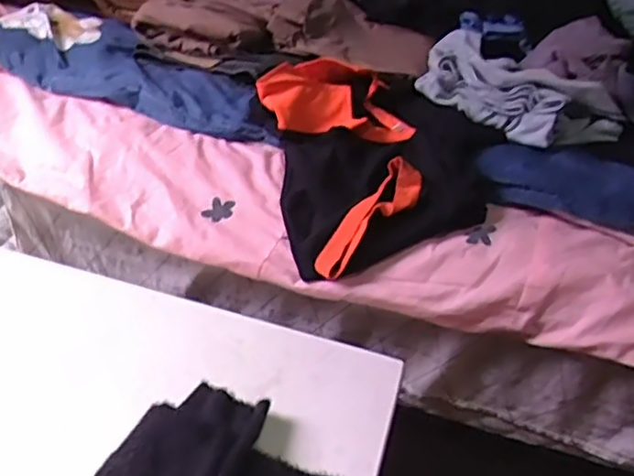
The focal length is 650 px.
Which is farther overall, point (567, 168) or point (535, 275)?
point (567, 168)

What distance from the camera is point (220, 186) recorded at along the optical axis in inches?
28.48

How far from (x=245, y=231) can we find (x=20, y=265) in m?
0.26

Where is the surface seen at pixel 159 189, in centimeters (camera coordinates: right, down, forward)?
(-17.2, -5.4, 71.3)

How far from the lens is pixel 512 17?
3.114ft

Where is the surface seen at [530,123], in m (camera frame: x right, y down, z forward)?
(0.262, -0.141, 0.801)

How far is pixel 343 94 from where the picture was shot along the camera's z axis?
0.77m

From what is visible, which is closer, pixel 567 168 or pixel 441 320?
pixel 441 320

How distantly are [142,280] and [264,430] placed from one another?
275 mm

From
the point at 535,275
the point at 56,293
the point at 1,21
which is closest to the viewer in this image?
the point at 535,275

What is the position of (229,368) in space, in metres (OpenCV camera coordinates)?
(-0.087, 0.129, 0.645)

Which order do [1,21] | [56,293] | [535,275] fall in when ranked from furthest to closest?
[1,21], [56,293], [535,275]

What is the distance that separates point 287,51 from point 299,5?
0.09 metres

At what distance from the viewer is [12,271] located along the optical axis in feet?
2.35

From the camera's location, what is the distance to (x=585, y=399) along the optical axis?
678mm

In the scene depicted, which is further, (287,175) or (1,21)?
(1,21)

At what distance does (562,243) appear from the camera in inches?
26.02

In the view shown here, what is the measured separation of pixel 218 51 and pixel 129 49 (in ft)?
0.41

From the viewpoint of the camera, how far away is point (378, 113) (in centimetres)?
78.9

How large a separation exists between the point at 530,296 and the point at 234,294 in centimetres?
32.4

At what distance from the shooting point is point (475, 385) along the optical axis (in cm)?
71.4

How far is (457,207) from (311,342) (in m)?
0.21

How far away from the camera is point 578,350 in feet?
2.04
